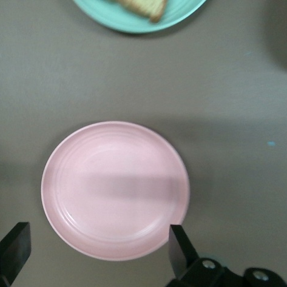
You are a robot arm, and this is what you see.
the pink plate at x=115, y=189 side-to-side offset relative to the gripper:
right 1.1 centimetres
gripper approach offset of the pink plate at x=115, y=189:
17.3 centimetres
